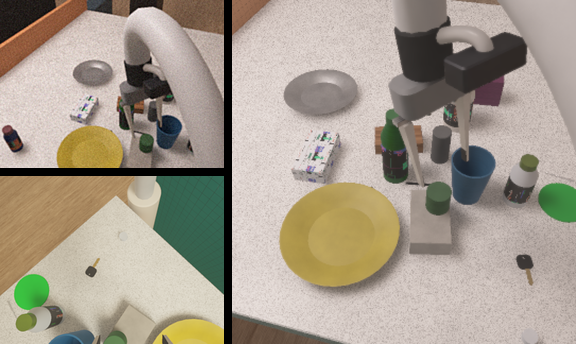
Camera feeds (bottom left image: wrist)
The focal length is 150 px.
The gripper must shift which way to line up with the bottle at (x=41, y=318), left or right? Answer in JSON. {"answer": "left"}
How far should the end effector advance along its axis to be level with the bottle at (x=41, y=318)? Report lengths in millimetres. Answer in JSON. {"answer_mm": 125}
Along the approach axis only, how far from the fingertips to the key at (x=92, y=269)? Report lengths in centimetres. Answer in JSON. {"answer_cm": 22.2}
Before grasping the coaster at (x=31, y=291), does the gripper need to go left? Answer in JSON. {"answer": true}
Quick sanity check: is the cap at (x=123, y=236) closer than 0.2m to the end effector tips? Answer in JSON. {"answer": false}
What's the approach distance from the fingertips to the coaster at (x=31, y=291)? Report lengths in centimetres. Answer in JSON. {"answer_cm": 22.4}
